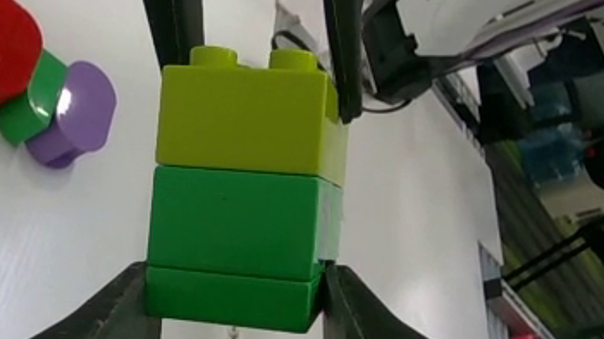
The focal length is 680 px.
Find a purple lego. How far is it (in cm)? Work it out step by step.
Location: (78, 131)
Edge pixels: (52, 167), (104, 74)
Size in the image = √((104 - 52)² + (167 - 74)²) = 107 px
Real size ≈ 6.7 cm
Distance from the camera = focal length · real size / size in the image = 680 · 6.7 / 107 = 42.6 cm
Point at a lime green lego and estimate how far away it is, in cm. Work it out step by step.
Location: (24, 117)
Edge pixels: (5, 139), (63, 66)
Size in the image = √((63 - 5)² + (139 - 66)²) = 93 px
Real size ≈ 5.3 cm
Distance from the camera = focal length · real size / size in the image = 680 · 5.3 / 93 = 38.8 cm
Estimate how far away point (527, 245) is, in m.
4.181
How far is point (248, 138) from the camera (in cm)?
12.5
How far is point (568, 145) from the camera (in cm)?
437.2
